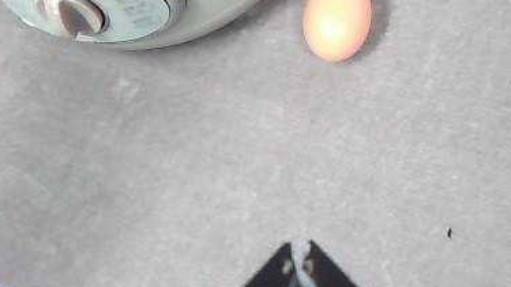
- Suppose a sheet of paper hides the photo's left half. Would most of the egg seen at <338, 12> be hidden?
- No.
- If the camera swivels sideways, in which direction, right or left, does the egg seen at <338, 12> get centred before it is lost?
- Right.
